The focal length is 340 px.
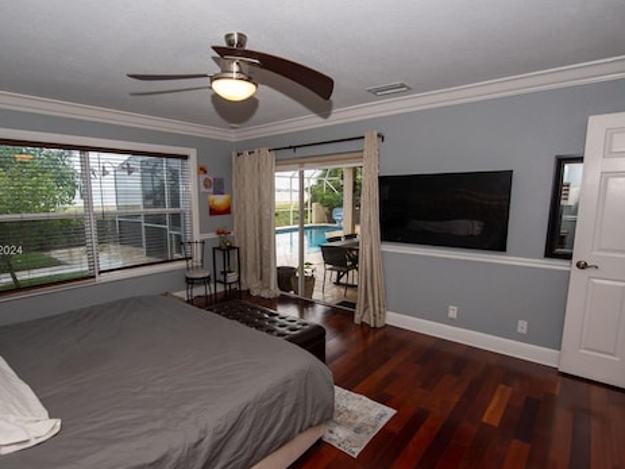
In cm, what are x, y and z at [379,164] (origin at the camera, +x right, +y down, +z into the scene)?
(73, -78, 397)

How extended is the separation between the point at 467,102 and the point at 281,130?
2.29 meters

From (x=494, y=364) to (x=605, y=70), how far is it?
248 cm

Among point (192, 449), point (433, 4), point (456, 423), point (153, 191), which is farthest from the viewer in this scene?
point (153, 191)

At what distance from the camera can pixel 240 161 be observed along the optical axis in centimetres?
508

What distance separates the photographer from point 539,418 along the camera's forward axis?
243 centimetres

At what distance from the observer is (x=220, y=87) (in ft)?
6.23

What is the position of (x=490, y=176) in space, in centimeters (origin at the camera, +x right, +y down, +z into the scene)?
(162, -52, 333)

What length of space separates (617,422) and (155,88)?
439cm

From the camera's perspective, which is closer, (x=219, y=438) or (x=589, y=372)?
(x=219, y=438)

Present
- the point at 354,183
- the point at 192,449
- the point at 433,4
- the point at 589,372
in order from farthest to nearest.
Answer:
1. the point at 354,183
2. the point at 589,372
3. the point at 433,4
4. the point at 192,449

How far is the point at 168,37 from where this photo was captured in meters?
2.08

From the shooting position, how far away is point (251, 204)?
4.96 meters

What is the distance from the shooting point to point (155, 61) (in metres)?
2.41

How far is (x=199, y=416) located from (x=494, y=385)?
2460 mm

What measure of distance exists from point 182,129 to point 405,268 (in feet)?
11.0

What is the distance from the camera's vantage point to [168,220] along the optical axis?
14.8 feet

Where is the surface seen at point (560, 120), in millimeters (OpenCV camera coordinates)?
(2025, -926, 3063)

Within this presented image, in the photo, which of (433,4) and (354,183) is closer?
(433,4)

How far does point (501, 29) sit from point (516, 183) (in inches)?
58.5

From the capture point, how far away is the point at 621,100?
9.37ft

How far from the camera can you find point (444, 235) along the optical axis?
361 cm

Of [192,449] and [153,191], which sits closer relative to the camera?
[192,449]
